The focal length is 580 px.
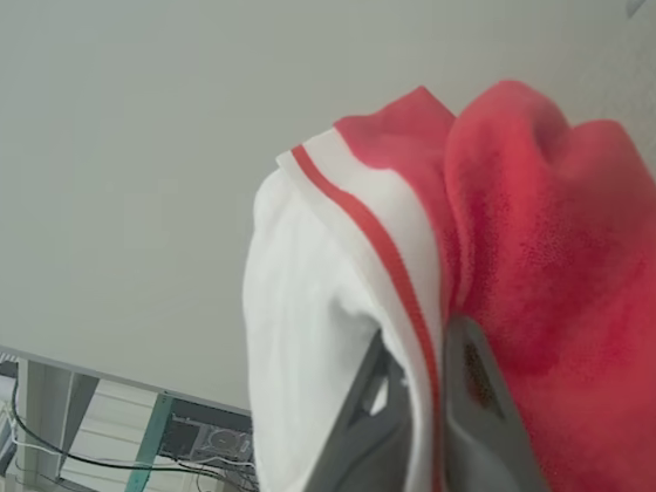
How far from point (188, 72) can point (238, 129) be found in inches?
3.34

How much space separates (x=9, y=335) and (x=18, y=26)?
575 mm

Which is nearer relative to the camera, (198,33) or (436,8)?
(436,8)

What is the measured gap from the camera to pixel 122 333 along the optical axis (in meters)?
1.032

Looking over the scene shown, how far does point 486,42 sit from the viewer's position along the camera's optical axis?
1.937 ft

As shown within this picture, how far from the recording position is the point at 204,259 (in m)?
0.890

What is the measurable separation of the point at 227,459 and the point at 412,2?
128.1 cm

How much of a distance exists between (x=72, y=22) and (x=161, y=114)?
12.8 centimetres

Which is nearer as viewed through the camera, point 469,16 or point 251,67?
point 469,16

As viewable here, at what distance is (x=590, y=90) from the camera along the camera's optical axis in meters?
0.296

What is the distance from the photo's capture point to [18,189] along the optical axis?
2.714 ft

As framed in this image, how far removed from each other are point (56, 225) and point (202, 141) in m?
0.275

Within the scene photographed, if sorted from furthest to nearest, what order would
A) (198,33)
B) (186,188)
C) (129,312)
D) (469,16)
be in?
(129,312)
(186,188)
(198,33)
(469,16)

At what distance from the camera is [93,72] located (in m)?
0.692

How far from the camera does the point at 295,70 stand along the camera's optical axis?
2.138ft

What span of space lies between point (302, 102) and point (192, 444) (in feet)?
3.692

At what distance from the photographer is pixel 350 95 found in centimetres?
66.1

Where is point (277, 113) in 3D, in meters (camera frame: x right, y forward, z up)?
(-0.058, 0.696, 0.156)

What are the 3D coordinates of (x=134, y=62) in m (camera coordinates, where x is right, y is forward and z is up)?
(-0.212, 0.677, 0.203)

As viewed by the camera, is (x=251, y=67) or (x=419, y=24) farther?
(x=251, y=67)

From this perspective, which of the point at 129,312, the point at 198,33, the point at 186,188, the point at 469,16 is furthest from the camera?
the point at 129,312

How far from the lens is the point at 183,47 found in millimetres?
655

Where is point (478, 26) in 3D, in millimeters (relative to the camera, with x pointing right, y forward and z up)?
(154, 579, 227)
